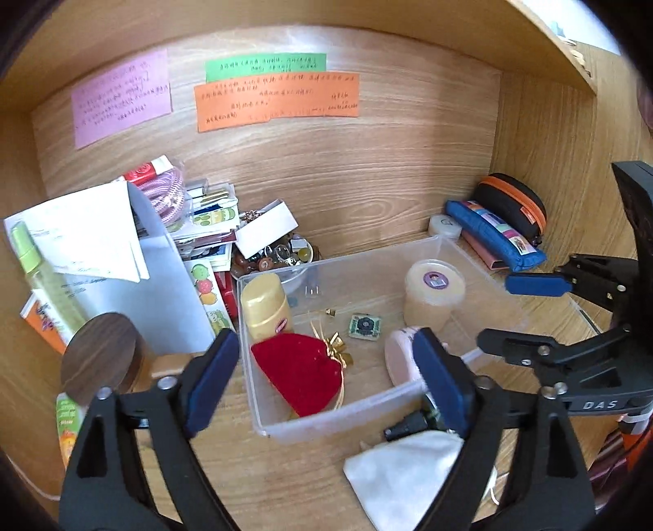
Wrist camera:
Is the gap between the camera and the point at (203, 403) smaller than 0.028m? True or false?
False
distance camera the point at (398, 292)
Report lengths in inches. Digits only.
12.9
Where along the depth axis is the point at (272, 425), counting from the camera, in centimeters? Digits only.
13.3
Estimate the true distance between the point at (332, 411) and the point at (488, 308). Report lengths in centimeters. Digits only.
20.6
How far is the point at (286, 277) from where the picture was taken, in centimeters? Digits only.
26.9
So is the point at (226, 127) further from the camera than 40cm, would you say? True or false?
False
